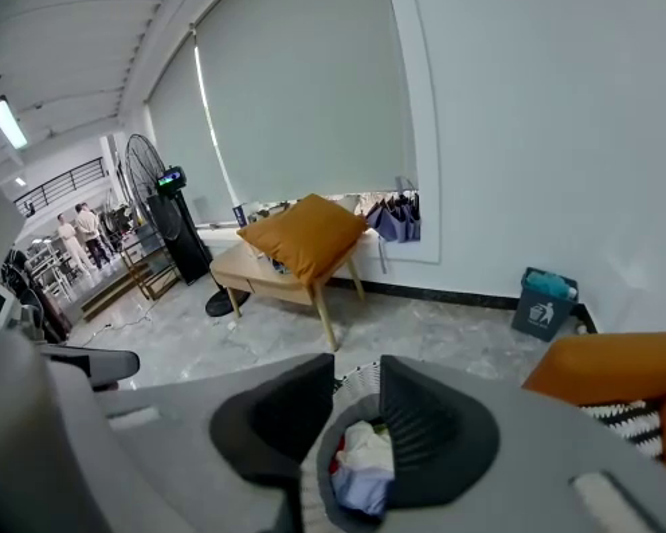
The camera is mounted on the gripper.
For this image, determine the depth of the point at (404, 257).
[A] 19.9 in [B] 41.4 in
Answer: [B] 41.4 in
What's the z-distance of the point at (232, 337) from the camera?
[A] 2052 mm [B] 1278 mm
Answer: [B] 1278 mm
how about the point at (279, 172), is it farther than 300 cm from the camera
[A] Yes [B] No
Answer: [B] No
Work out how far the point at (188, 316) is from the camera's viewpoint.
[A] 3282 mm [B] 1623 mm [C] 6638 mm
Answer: [B] 1623 mm
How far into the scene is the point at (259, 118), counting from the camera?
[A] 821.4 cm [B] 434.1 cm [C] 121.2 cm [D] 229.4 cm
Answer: [C] 121.2 cm
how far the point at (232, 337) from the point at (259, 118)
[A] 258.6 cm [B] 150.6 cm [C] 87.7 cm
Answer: [B] 150.6 cm
